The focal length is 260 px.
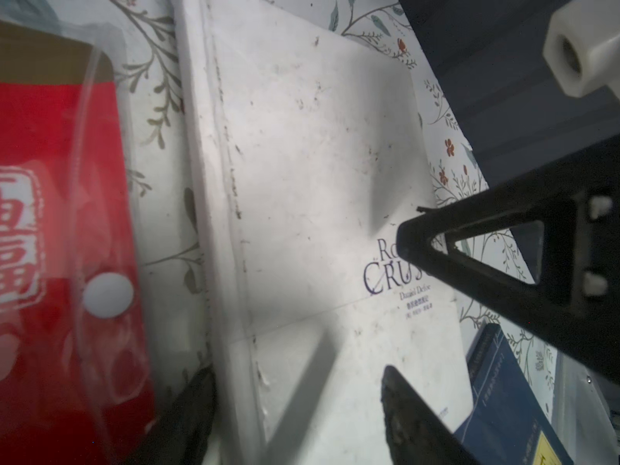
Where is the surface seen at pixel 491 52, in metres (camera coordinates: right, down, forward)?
(0.185, -0.172, 0.278)

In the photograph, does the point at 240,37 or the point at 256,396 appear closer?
the point at 256,396

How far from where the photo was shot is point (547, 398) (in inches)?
11.49

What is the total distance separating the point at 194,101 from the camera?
9.5 cm

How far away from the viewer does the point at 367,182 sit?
0.142m

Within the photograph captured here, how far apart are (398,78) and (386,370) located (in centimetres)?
16.7

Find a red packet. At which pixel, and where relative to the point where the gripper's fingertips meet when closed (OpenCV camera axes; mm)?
(4,202), offset (-76, -58, -29)

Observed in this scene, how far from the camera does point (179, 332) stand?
0.306ft

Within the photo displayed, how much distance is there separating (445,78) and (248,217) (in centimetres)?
32.3

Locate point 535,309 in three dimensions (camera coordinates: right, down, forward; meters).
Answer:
(0.075, 0.024, 0.091)

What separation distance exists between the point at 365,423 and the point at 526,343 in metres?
0.262

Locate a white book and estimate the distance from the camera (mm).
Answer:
[307, 181], 119 mm

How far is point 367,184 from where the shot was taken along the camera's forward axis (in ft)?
0.464

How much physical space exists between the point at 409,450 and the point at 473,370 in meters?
0.162

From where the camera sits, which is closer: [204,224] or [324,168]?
[204,224]

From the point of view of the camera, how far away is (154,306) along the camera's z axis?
0.090m

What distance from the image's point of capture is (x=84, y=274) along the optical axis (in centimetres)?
7.2

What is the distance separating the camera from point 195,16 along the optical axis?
9.9 centimetres

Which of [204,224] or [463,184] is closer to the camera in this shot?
[204,224]
